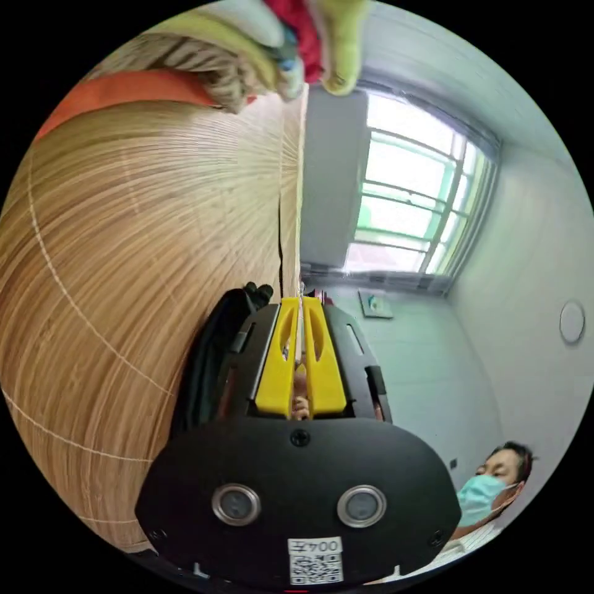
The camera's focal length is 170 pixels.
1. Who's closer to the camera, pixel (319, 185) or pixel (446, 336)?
Pixel (319, 185)
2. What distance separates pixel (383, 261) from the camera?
Approximately 3.85 meters
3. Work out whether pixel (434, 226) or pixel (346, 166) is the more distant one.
Pixel (434, 226)
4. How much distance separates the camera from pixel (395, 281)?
Approximately 3.99 meters
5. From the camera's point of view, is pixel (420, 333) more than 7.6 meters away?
No
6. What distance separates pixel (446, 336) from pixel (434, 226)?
Approximately 2.58 meters
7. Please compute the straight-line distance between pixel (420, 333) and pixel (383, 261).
Approximately 1.88 meters
